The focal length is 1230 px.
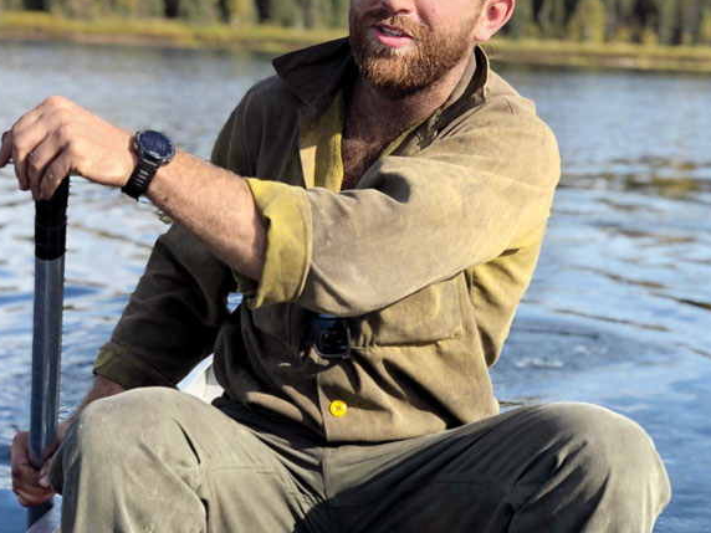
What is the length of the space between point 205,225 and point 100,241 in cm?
1084

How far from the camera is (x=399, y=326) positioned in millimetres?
3027

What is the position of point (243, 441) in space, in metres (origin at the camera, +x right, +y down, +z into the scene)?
(-0.28, 0.43, 3.05)

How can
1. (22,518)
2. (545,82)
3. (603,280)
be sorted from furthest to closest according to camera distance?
1. (545,82)
2. (603,280)
3. (22,518)

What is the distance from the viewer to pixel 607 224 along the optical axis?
15667mm

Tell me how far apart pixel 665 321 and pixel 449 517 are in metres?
7.55

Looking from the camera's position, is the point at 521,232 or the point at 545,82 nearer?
the point at 521,232

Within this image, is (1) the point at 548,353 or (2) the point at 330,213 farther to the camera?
(1) the point at 548,353

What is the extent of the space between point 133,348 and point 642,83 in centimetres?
5551

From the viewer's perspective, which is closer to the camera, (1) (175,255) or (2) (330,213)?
(2) (330,213)

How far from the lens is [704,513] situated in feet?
19.8

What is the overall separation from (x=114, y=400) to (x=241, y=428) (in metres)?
0.40

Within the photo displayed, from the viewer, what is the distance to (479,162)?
2.96m

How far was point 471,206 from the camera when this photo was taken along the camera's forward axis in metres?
2.83

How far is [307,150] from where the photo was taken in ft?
10.9

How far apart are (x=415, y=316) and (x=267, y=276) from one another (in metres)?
0.56

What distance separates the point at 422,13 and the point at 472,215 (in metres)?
0.68

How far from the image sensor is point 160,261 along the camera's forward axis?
3.60 metres

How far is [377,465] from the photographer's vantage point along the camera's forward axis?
123 inches

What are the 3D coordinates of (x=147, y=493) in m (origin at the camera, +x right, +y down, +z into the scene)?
(-0.46, 0.50, 2.72)

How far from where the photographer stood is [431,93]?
331 cm

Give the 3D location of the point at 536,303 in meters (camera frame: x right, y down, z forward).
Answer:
(1.58, 0.33, 10.70)

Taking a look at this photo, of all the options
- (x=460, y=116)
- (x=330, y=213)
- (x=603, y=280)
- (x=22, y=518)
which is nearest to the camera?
(x=330, y=213)
